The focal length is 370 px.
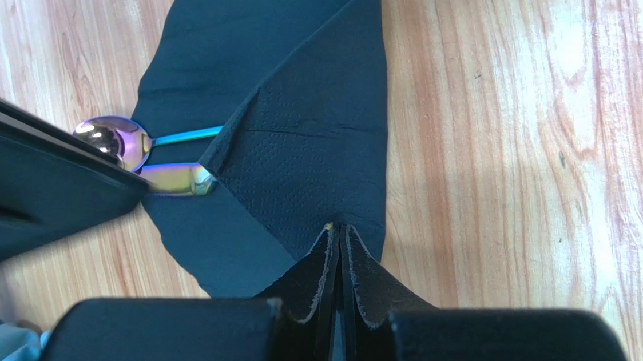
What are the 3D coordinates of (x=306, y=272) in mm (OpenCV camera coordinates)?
(-4, 24, 95)

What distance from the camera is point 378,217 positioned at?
158 mm

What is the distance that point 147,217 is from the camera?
0.831 feet

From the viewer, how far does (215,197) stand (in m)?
0.213

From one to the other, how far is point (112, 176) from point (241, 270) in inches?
4.13

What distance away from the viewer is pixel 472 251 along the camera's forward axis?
0.141 metres

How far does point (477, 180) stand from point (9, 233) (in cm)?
14.8

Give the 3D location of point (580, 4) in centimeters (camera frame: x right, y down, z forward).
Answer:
(8.3, -5.6, 11.5)

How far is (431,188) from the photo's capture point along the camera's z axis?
14.7 centimetres

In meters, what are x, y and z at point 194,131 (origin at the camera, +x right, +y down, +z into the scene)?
(-0.071, -0.028, 0.213)

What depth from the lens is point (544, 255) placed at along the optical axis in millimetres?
128

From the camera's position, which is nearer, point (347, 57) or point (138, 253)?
point (347, 57)

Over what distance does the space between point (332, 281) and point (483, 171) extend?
7.8cm

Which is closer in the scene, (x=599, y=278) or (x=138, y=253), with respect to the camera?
(x=599, y=278)

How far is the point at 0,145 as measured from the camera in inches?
3.74

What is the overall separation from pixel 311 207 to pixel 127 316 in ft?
0.385

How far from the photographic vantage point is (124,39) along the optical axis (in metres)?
0.242

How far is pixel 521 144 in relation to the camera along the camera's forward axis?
12.8 centimetres

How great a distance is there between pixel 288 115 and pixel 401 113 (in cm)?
4.6

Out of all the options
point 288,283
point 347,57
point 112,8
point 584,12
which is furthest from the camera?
point 112,8

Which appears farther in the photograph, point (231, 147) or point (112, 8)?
point (112, 8)

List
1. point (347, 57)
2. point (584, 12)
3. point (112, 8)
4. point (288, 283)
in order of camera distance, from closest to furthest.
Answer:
point (288, 283)
point (584, 12)
point (347, 57)
point (112, 8)

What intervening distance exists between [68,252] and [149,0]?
22.0cm
